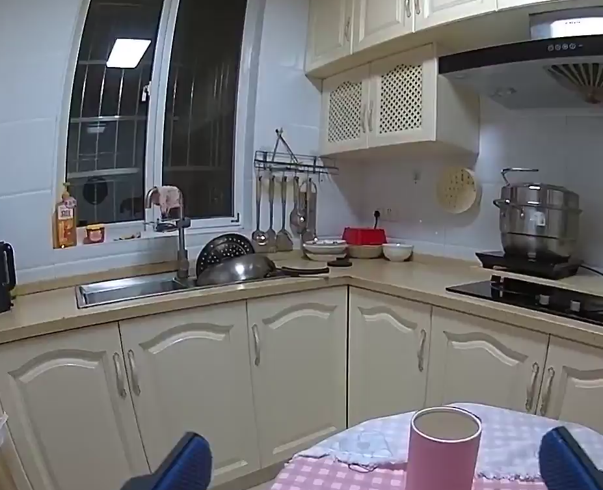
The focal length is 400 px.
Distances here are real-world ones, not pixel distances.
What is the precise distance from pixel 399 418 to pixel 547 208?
872mm

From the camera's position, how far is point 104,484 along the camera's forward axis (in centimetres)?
101.8

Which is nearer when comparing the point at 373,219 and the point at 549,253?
the point at 549,253

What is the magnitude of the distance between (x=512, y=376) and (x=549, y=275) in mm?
320

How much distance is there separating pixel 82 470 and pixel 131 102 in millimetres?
1474

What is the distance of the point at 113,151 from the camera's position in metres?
1.626

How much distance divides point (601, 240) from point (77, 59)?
2.289 meters

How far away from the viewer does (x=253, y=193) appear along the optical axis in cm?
193.3

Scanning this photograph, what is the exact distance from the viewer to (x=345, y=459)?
487 mm

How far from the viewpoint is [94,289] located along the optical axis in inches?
54.64

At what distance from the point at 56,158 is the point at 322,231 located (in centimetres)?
140.4

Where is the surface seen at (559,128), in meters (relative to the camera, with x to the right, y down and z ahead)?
(0.987, -0.519, 1.320)

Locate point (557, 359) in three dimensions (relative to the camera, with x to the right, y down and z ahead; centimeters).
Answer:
(65.1, 27.6, 84.3)

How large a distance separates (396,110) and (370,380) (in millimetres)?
1134

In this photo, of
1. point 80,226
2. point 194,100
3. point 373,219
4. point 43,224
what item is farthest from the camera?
point 373,219

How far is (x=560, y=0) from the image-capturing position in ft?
2.928

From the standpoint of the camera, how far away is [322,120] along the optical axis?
6.833 ft

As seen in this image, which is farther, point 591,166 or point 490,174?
point 490,174

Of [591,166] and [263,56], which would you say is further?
[263,56]

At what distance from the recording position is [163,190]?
147.1 centimetres

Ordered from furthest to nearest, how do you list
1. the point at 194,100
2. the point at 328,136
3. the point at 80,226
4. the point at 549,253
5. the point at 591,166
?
1. the point at 328,136
2. the point at 194,100
3. the point at 80,226
4. the point at 591,166
5. the point at 549,253

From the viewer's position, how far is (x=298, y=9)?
6.398ft

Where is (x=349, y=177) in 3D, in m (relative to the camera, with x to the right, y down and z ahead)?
(0.260, -0.380, 2.228)
